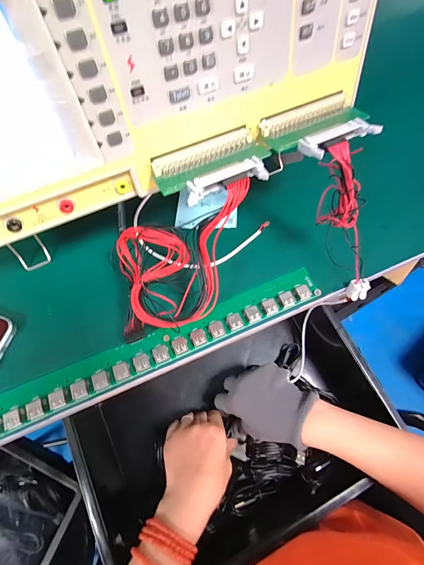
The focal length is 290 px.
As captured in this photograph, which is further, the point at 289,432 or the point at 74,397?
the point at 289,432

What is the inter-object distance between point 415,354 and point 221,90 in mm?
1189

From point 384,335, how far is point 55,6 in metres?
1.27

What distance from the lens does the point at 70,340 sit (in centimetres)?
29.9

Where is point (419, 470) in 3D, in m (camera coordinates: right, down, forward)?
(0.207, 0.187, 0.292)

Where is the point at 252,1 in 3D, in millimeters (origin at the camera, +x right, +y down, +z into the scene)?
(28, -193, 202)

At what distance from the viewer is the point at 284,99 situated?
26.1cm

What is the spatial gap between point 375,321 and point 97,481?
1091 mm

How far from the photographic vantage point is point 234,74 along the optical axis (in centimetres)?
23.0

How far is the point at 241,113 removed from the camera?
0.835ft

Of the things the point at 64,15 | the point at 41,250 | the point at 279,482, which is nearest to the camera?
the point at 64,15

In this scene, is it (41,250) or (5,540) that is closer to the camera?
(41,250)

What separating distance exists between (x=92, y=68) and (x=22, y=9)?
4.1cm

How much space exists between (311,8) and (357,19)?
49 millimetres

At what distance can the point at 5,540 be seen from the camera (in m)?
0.40

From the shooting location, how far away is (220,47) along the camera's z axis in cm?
21.3

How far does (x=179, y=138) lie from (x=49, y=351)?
0.24 m

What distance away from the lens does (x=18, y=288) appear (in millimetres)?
328

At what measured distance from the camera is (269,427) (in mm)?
337

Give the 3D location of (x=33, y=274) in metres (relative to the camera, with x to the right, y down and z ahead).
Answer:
(-0.205, -0.009, 0.337)

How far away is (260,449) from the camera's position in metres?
0.42

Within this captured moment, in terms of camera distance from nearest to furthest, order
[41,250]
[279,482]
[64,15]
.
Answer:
[64,15]
[41,250]
[279,482]

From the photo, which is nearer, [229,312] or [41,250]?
[229,312]
